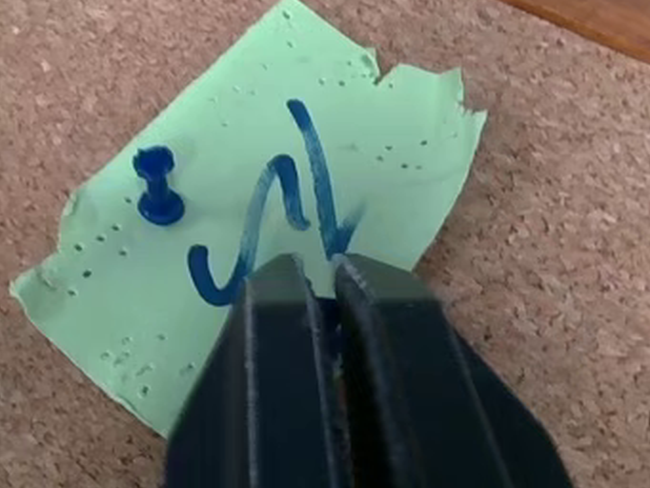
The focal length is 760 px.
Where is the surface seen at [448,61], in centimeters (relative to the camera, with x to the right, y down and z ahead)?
(2.3, -3.4, 14.6)

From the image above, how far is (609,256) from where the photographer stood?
0.125 m

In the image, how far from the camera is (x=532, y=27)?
152 mm

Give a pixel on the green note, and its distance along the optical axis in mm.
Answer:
(248,248), 119 mm

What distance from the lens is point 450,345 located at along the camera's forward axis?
80 mm

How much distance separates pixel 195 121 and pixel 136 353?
0.148 ft

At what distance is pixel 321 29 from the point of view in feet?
0.479

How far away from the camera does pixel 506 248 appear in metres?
0.124

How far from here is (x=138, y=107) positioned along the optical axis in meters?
0.133

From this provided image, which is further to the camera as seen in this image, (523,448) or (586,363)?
(586,363)

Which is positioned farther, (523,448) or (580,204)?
(580,204)

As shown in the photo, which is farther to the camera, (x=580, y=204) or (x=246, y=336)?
(x=580, y=204)

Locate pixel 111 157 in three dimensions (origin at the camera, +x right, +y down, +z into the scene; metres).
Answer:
(-0.037, -0.015, 0.127)

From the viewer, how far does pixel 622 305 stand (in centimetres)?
12.1

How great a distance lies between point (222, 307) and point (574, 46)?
0.087 meters

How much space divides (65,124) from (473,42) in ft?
0.258

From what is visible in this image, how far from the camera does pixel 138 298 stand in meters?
0.112

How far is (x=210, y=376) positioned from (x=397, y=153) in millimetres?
64
